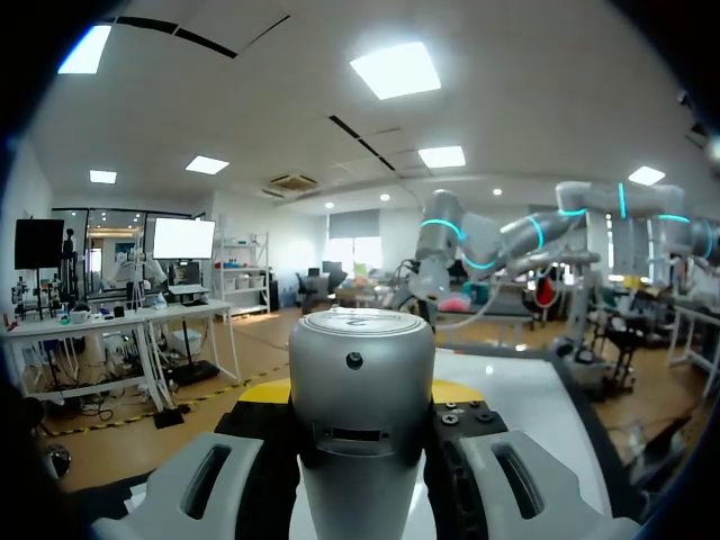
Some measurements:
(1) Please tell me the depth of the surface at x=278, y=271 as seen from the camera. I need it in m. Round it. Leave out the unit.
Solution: 5.45
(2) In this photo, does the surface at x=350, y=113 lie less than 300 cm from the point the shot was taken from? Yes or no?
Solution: yes
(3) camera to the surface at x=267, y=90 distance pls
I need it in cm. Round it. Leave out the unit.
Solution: 152
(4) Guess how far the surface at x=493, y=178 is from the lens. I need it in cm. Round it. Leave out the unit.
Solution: 330
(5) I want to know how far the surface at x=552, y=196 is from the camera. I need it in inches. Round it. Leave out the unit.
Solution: 136
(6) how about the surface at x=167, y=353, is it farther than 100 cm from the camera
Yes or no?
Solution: yes
